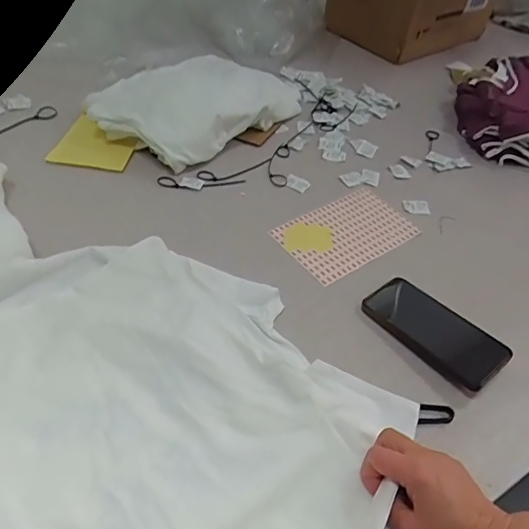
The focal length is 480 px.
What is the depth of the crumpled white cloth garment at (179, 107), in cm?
85.7
